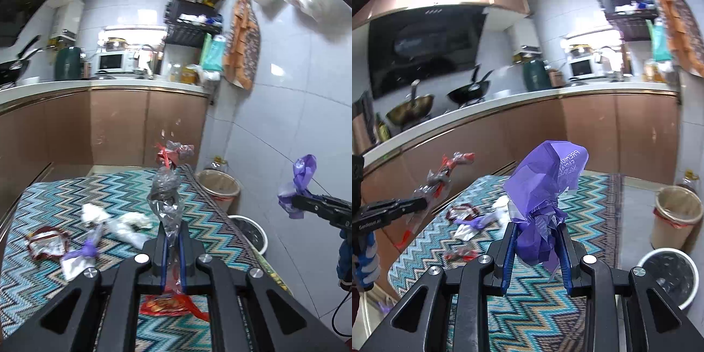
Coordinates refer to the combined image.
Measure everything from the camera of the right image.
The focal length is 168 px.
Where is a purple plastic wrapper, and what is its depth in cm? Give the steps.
Pixel: (546, 176)
Edges: (516, 246), (558, 140)
Span in the image = sqrt((558 - 516)^2 + (246 - 140)^2) = 114 px
Physical span: about 6.8 cm
Depth = focal length * physical span / span in the image = 168 * 6.8 / 114 = 10.0 cm
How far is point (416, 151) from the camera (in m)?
0.559
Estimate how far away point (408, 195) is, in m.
0.555
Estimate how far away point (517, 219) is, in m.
0.112
